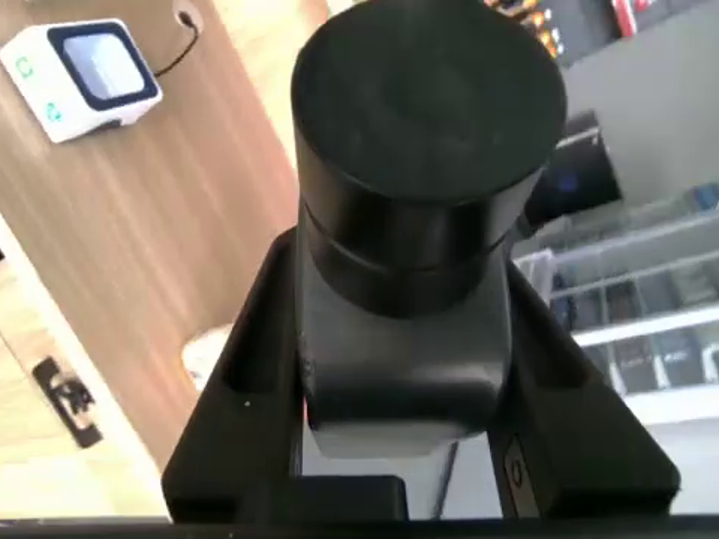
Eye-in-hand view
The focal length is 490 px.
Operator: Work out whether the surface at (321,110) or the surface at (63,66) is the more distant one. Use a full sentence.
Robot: Between the surface at (321,110) and the surface at (63,66), the object deeper in the scene is the surface at (63,66).
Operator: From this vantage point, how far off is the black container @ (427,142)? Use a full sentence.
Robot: The black container @ (427,142) has a depth from the camera of 6.1 cm.
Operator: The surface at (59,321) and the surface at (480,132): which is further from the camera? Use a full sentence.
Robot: Of the surface at (59,321) and the surface at (480,132), the more remote from the camera is the surface at (59,321).
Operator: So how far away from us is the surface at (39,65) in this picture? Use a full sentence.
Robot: The camera sees the surface at (39,65) at a depth of 42.4 cm.
